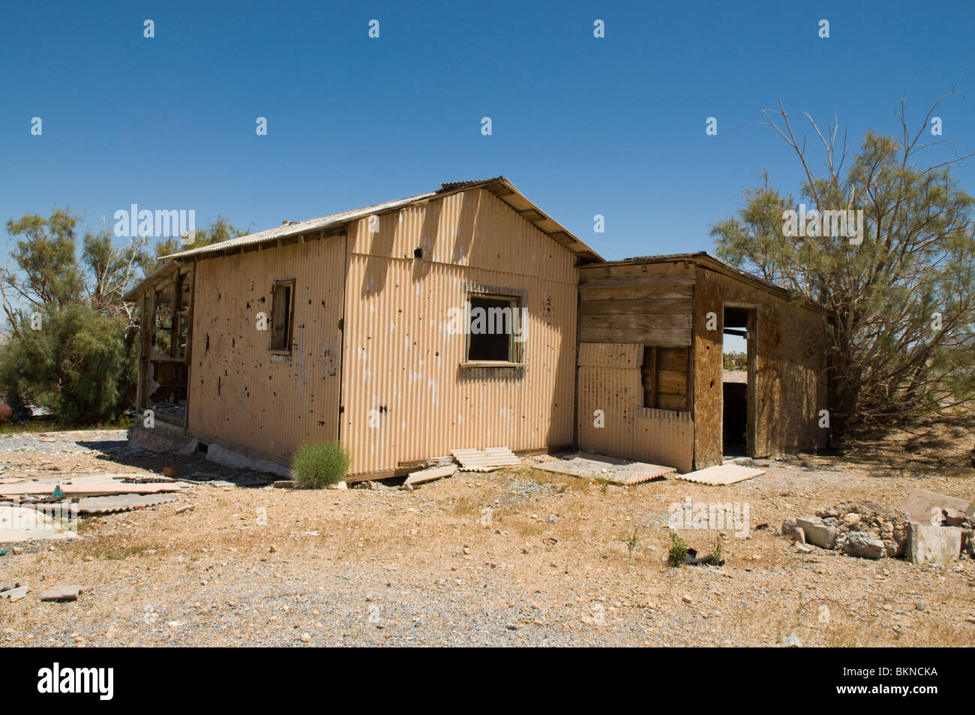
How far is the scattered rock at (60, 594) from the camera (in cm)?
465.6
